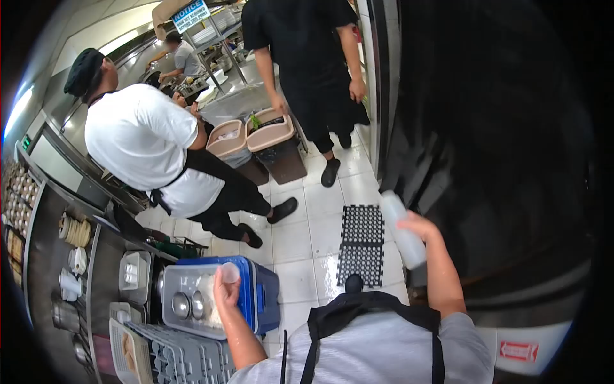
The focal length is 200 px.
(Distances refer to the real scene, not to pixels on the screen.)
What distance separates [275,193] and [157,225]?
156.7 centimetres

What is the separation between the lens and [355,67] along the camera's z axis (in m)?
0.759

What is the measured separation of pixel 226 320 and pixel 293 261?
934 mm

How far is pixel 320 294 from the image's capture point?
3.677 ft

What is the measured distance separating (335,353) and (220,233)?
3.302 feet

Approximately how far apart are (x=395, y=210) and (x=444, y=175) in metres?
0.372

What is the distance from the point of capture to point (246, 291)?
0.848 metres

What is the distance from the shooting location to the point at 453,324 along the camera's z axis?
191mm

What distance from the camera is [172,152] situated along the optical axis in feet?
1.947

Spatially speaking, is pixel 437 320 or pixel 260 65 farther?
pixel 260 65

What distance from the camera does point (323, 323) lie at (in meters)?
0.253

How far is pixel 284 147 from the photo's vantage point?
1.289m

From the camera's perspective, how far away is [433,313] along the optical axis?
230 mm

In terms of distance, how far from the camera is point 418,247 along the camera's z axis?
1.369 feet

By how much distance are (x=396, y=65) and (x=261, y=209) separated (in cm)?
106.9

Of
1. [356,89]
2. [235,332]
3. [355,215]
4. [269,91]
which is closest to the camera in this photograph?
[235,332]

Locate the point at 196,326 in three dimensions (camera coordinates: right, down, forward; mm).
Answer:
(-580, 760, 790)

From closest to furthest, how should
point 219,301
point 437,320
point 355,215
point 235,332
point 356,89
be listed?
point 437,320 → point 235,332 → point 219,301 → point 356,89 → point 355,215

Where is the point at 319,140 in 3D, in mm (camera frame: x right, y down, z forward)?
(130, -328, 1258)

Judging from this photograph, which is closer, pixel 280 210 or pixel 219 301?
pixel 219 301

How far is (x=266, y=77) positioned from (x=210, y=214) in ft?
2.644

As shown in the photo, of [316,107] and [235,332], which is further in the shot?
[316,107]

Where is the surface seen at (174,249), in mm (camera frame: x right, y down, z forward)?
(-996, 464, 1271)
